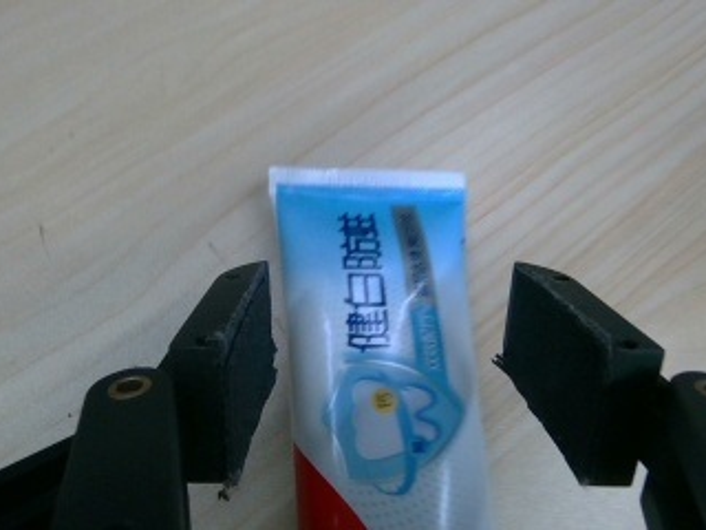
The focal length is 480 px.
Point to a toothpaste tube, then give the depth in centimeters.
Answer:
(382,365), 11.1 centimeters

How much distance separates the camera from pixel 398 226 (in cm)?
13.0

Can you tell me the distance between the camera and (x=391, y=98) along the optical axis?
163 millimetres

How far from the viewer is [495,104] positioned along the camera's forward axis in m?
0.163

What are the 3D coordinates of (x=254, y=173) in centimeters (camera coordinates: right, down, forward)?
(-3.1, -2.9, 15.1)

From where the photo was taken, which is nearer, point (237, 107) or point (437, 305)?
point (437, 305)

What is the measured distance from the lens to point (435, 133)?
0.158m

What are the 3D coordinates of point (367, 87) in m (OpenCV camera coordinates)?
(0.005, -0.061, 0.164)

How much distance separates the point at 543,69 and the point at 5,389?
0.195 meters

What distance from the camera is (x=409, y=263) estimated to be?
12.4 cm

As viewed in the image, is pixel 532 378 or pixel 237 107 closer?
pixel 532 378

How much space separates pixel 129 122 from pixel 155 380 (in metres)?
0.118

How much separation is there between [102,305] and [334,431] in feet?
0.257

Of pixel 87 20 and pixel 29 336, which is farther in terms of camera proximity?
pixel 87 20

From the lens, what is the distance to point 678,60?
172mm

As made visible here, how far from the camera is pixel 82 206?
0.478 ft

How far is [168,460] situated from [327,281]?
0.231 ft

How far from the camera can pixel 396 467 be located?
10.1 centimetres
